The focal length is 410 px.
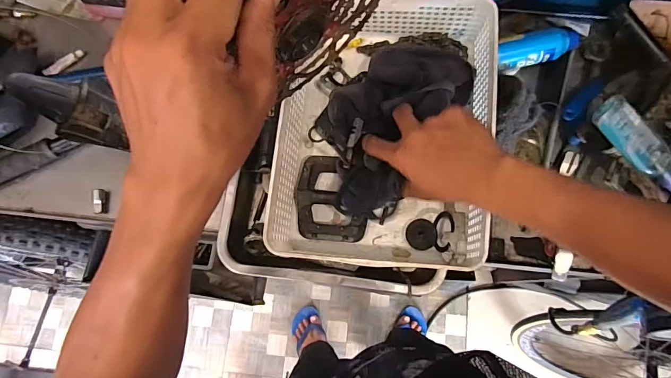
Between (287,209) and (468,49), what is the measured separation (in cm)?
32.4

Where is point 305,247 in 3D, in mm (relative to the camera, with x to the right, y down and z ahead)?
(-39, 76, 527)

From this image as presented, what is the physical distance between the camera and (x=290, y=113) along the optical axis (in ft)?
1.687

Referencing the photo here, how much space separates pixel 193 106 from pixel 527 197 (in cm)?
29.4

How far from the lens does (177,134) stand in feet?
0.676

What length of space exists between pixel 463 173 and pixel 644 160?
34.7 cm

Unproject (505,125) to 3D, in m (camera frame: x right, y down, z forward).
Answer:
(0.241, -0.090, 0.577)

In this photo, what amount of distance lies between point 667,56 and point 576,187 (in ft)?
1.469

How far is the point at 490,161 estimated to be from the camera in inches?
14.79

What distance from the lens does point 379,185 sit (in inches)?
19.20

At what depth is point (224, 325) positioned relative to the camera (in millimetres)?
1371

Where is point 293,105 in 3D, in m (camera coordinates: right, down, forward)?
(-0.054, -0.106, 0.518)

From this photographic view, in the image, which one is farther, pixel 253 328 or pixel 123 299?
pixel 253 328

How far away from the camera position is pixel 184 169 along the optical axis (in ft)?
0.723

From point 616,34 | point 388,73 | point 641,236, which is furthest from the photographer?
point 616,34

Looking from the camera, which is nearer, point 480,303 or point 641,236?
point 641,236

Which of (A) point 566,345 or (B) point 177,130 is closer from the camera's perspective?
(B) point 177,130

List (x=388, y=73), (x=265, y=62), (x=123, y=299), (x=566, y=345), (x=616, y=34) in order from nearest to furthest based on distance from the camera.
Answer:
(x=265, y=62), (x=123, y=299), (x=388, y=73), (x=616, y=34), (x=566, y=345)

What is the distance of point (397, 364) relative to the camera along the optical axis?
22.12 inches

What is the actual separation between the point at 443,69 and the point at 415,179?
0.573 ft

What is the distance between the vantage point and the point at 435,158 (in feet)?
1.317

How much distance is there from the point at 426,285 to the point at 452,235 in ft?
0.229

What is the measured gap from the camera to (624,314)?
63.6 centimetres
